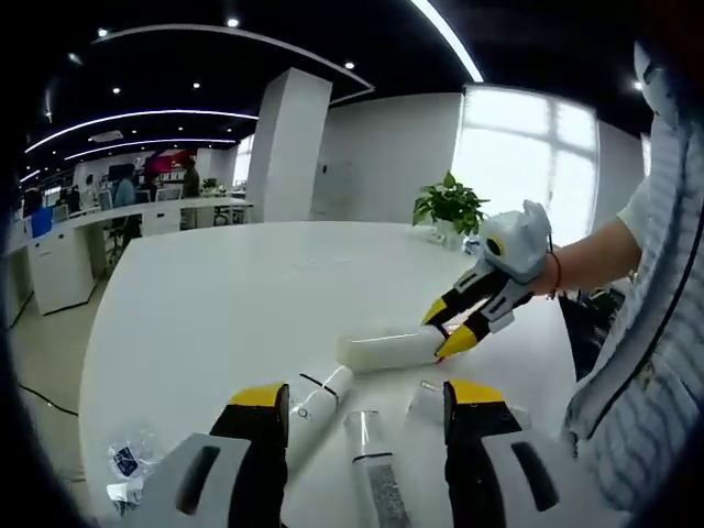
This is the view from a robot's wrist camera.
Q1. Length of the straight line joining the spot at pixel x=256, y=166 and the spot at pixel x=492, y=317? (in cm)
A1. 307.5 centimetres

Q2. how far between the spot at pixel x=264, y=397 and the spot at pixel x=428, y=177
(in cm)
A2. 284.9 centimetres

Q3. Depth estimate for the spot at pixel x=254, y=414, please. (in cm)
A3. 6.8 centimetres

